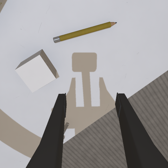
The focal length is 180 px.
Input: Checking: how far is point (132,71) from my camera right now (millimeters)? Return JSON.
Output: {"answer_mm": 389}
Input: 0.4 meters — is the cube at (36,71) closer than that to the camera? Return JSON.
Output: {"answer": true}
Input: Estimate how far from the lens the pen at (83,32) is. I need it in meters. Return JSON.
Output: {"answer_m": 0.335}
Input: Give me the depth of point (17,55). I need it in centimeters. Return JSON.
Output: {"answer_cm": 34.5}
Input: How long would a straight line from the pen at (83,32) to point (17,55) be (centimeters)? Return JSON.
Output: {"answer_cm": 13.8}
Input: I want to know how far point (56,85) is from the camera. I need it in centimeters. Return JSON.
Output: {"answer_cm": 37.8}
